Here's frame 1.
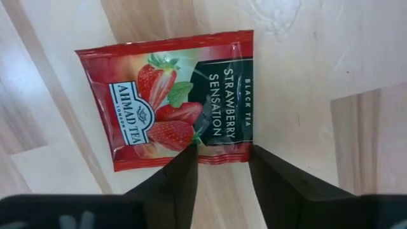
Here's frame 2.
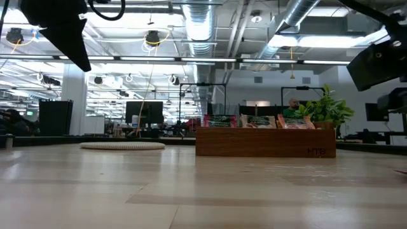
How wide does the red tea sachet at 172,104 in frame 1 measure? 61 mm
